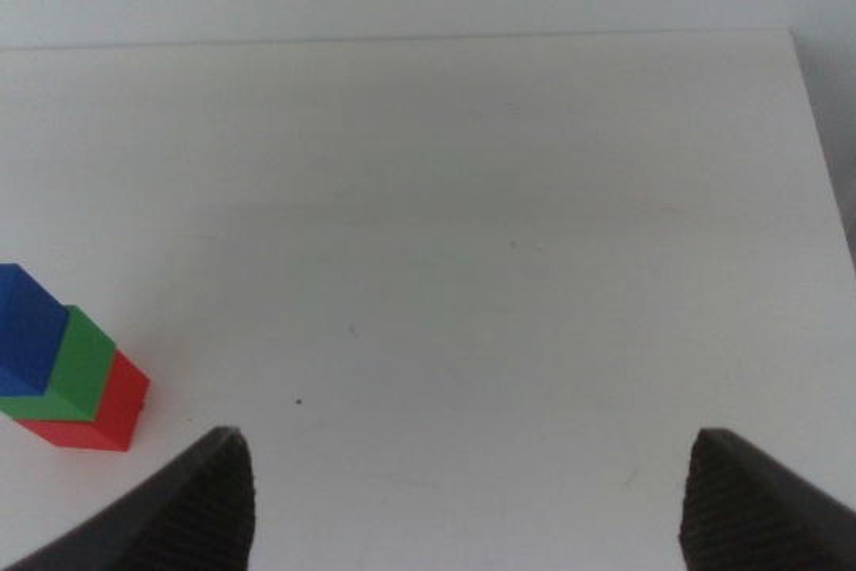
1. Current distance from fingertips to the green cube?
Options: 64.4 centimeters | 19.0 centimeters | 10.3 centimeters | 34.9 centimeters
34.9 centimeters
